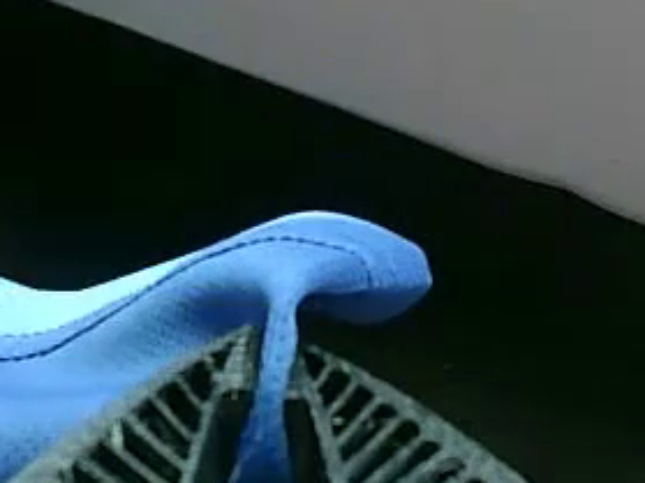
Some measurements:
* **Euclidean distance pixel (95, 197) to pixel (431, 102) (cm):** 14
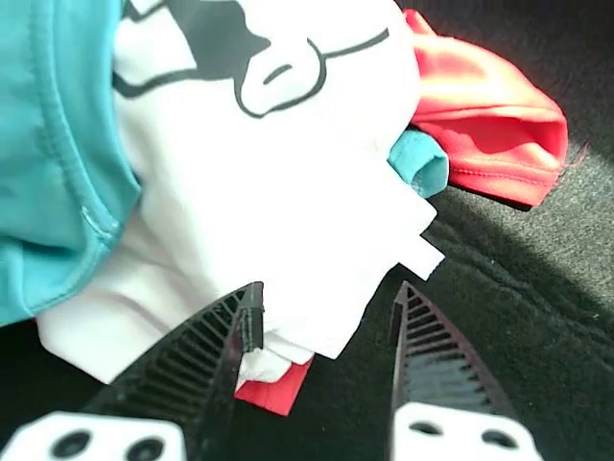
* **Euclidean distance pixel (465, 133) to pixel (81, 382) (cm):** 21
